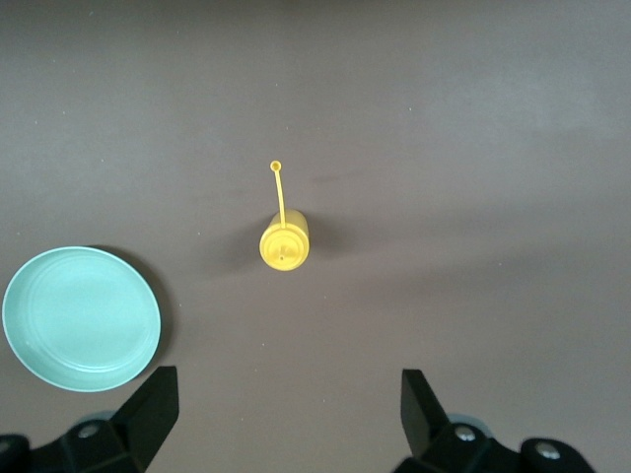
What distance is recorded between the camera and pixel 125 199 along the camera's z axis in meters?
0.493

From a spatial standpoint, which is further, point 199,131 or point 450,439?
point 199,131

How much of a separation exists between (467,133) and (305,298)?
308 mm

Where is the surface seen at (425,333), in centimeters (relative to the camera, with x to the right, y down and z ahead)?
(15.2, 13.6, 54.0)

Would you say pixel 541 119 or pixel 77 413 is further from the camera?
pixel 77 413

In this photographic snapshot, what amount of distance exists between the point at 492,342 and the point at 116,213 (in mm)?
549

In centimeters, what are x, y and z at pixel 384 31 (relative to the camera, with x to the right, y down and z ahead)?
(8.2, -25.8, 47.3)

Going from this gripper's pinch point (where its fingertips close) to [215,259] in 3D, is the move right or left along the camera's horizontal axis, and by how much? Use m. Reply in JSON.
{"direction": "left", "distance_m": 0.127}

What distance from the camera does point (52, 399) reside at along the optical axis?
21.04 inches

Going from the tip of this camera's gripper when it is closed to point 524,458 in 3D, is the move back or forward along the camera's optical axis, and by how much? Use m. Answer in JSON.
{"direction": "back", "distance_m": 0.068}

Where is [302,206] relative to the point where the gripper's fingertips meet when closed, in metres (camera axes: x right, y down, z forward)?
(-0.010, -0.101, 0.341)

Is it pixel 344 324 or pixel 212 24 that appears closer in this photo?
pixel 212 24

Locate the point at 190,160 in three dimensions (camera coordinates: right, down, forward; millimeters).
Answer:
(-163, -100, 488)

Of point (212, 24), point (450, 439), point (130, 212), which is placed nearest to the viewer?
point (450, 439)

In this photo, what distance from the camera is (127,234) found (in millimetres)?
501

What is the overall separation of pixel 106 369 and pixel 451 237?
50.6 cm

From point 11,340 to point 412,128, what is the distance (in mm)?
588

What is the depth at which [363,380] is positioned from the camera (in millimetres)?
550

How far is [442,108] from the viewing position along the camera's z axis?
0.491 metres

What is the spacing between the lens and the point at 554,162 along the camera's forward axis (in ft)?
1.670

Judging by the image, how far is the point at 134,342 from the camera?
0.520m

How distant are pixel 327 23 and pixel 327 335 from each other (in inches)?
16.07

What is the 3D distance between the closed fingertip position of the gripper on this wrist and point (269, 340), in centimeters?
38.4

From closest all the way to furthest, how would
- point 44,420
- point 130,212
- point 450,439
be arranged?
point 450,439 < point 130,212 < point 44,420

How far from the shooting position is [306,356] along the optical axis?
21.26 inches

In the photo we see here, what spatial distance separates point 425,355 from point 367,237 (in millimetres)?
193

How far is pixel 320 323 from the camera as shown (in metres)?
0.532
